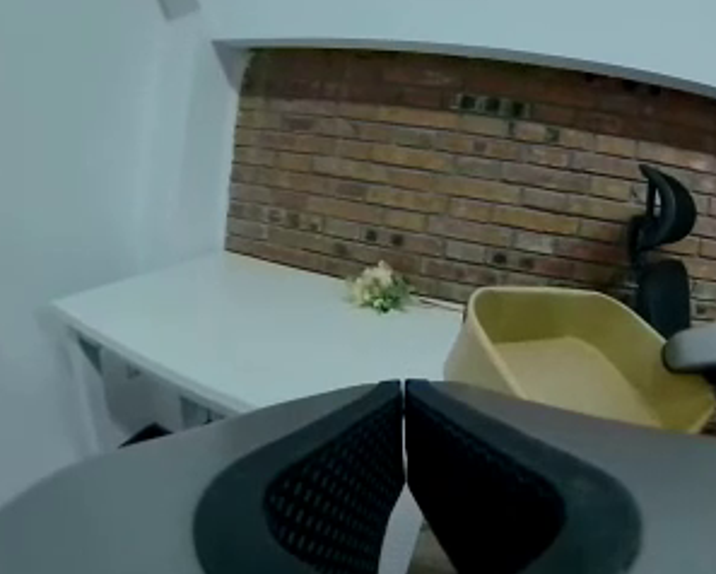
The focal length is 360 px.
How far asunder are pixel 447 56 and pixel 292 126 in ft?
1.665

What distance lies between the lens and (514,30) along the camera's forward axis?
654mm

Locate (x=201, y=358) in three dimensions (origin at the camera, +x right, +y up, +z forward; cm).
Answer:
(-26.9, -12.8, 62.4)

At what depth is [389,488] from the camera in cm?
11.0

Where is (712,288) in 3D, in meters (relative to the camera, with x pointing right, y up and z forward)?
(0.992, -0.058, 0.776)

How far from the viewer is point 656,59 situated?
56.6 centimetres

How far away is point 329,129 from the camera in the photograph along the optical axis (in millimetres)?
1004

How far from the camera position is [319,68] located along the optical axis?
962 millimetres

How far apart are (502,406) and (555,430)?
0.059ft

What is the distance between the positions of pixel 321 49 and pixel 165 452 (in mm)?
1144

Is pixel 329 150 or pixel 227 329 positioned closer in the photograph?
pixel 227 329

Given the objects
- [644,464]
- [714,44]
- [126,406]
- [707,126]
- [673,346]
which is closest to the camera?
[644,464]

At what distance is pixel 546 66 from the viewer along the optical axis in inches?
30.25

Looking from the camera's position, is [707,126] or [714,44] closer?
[714,44]

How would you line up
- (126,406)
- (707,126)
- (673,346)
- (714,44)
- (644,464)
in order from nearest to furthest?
1. (644,464)
2. (673,346)
3. (714,44)
4. (707,126)
5. (126,406)

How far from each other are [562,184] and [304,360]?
766mm

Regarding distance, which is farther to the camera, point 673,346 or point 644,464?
point 673,346

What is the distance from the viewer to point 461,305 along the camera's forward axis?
3.326ft

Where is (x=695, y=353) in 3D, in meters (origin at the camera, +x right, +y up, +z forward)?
(0.209, -0.053, 0.180)

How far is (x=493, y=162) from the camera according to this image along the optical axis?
34.94 inches

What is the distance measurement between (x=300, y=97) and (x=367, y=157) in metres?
0.293

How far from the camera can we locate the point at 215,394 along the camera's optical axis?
0.558m

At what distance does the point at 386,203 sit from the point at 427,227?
0.445 ft
